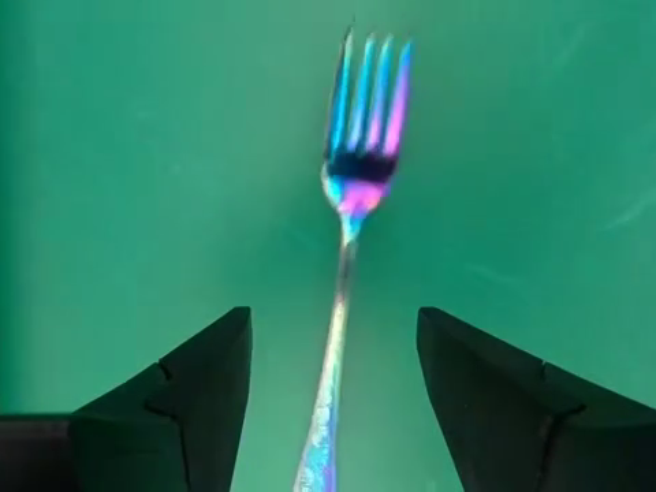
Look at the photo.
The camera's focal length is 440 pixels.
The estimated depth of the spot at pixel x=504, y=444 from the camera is 72 millimetres.
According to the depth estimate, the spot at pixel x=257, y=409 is 163 millimetres from the camera.
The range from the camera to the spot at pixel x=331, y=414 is 161 millimetres.
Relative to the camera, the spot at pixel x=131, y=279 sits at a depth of 157 millimetres.
